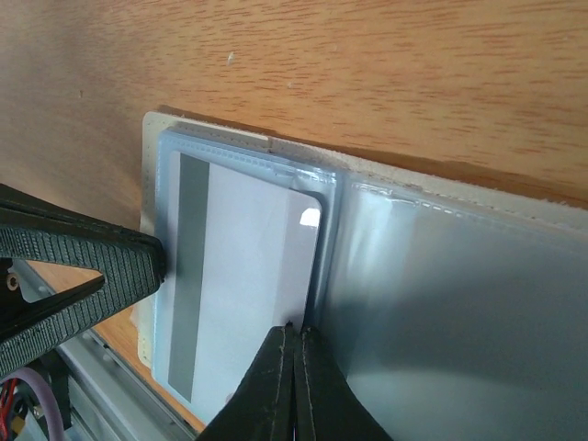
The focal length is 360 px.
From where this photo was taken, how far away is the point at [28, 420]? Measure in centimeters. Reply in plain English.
The depth of the point at [28, 420] is 27.8 cm.
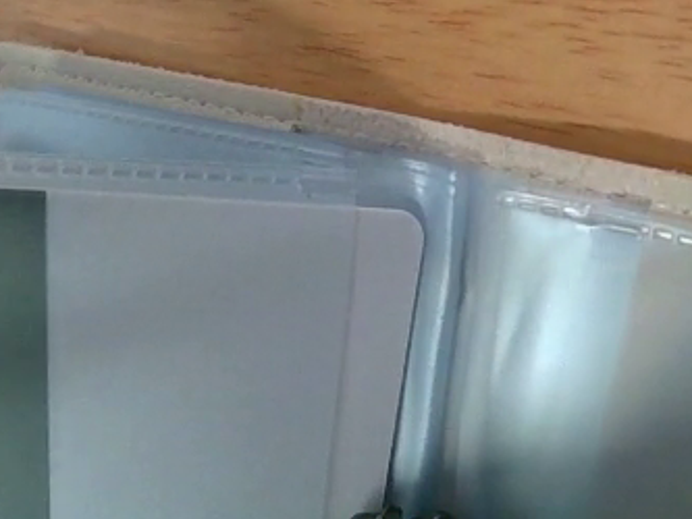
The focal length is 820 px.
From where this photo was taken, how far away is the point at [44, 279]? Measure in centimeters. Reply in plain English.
The depth of the point at [44, 279] is 7.6 cm.
